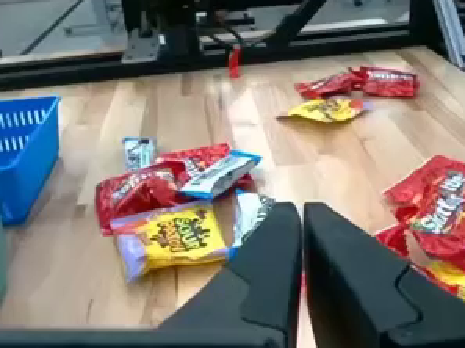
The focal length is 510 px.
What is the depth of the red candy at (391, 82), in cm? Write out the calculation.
Physical size ~ 6.5 cm
Edges: (360, 82), (417, 82)
Size in pixels = 417 - 360 = 57 px
Depth = focal length * physical size / size in pixels = 510 * 6.5 / 57 = 58.2 cm
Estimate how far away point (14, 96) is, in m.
0.681
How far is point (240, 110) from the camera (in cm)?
58.4
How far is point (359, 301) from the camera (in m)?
0.066
